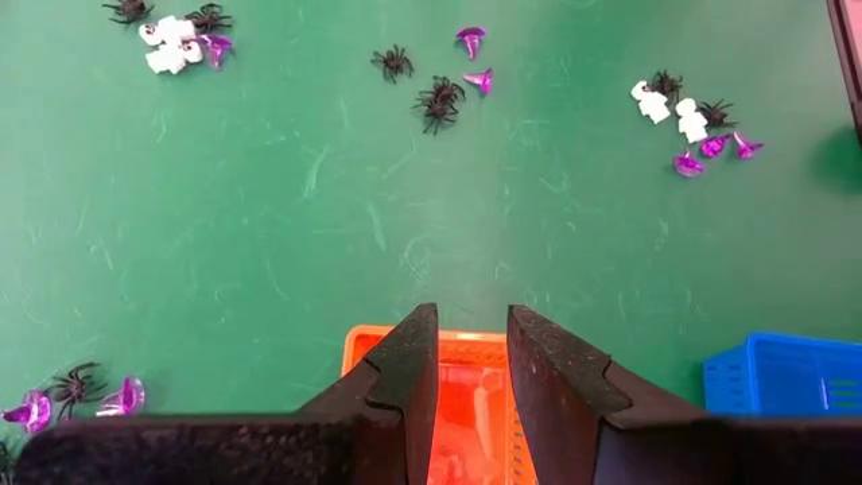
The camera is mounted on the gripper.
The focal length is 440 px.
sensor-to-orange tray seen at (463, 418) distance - 26.9 cm
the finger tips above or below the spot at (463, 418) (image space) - above
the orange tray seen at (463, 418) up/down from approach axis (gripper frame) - 13.6 cm down
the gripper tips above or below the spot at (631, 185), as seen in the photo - below
